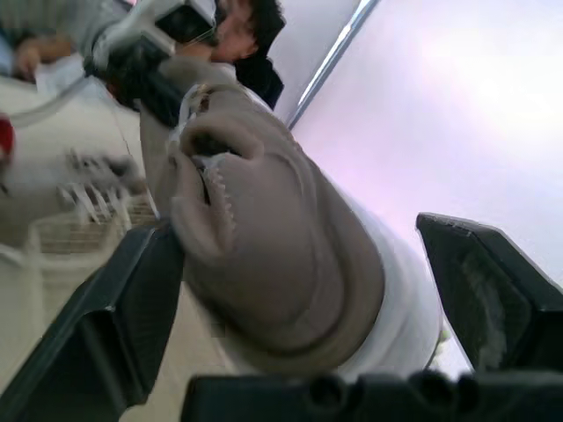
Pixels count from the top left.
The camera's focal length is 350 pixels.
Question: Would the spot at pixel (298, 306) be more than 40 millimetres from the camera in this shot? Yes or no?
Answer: yes

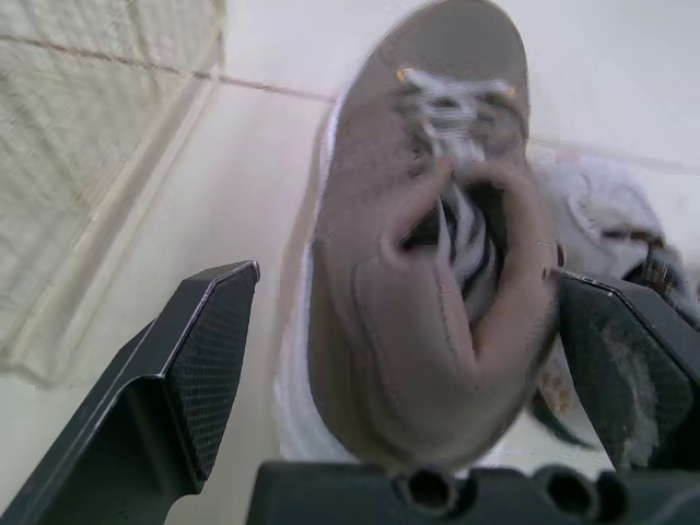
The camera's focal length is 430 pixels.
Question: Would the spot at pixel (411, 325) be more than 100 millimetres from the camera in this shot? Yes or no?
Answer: no

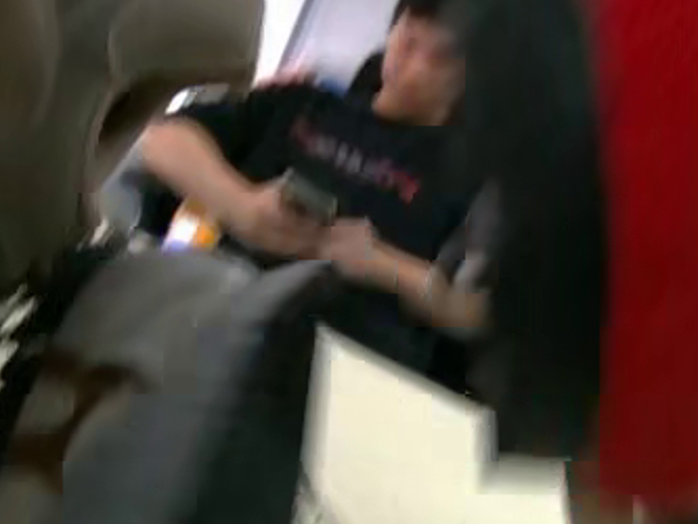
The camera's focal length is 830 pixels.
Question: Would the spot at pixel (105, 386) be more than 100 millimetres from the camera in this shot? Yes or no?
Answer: yes

